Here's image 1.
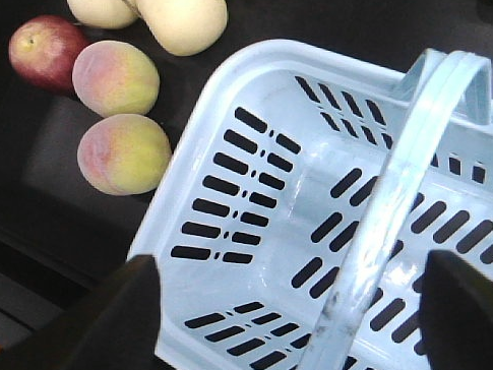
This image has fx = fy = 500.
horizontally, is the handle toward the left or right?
right
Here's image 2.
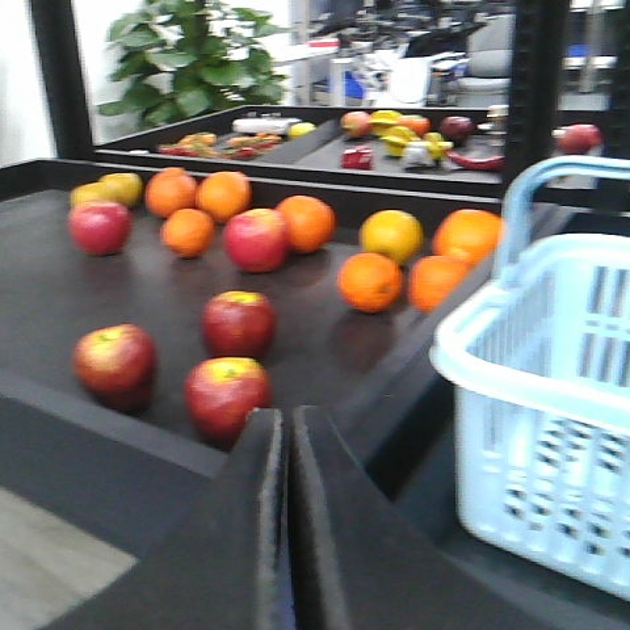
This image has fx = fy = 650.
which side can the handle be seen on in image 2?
right
